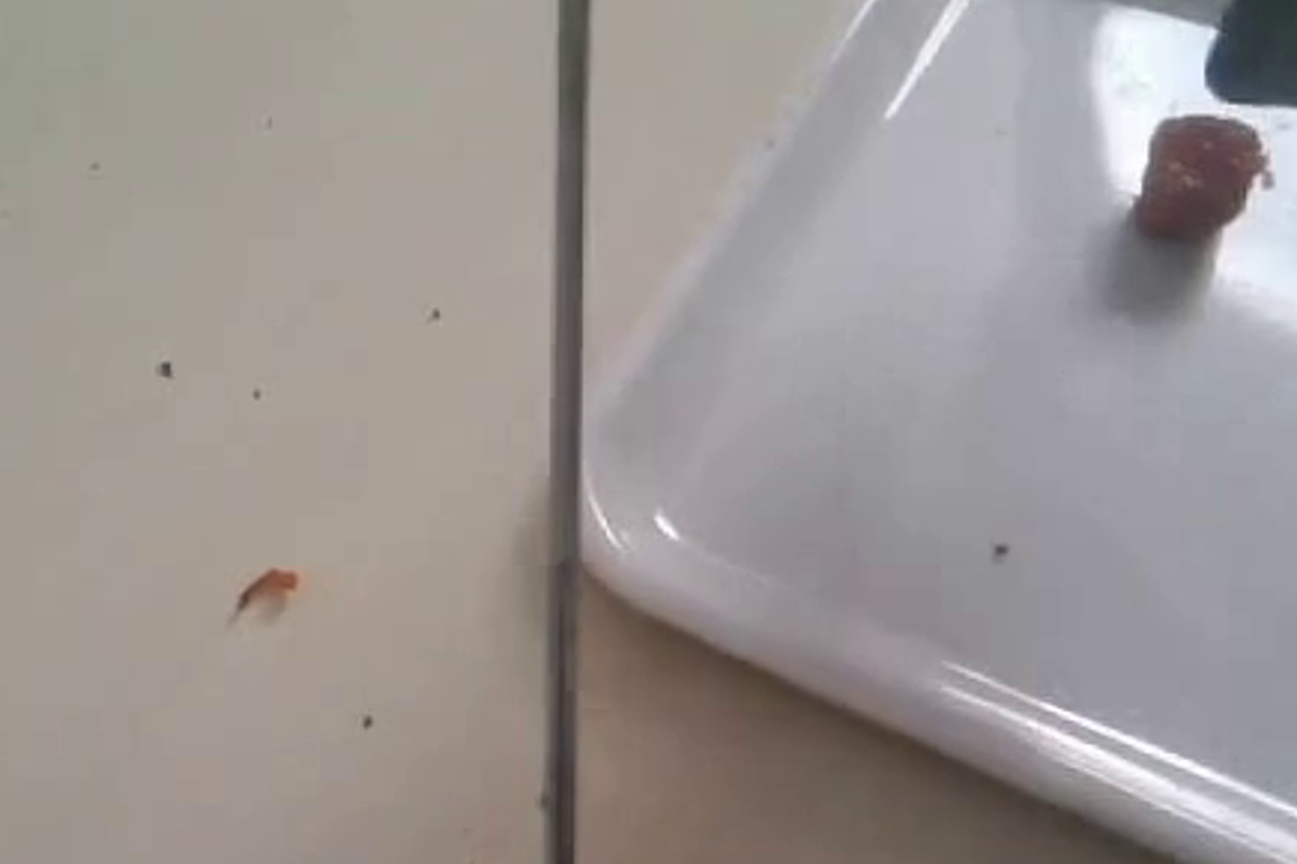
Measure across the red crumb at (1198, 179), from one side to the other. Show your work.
True span ~ 1.8 cm
Opposite edges: (1147, 166), (1248, 193)
Span in the image = sqrt((1248 - 1147)**2 + (193 - 166)**2) = 105 px
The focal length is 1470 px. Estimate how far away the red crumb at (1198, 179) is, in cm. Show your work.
Depth = focal length * true span / span in the image = 1470 * 1.8 / 105 = 25.2 cm
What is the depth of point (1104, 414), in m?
0.262
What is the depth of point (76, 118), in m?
0.326
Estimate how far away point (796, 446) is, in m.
0.266
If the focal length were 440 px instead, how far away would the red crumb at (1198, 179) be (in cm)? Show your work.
Depth = focal length * true span / span in the image = 440 * 1.8 / 105 = 7.5 cm
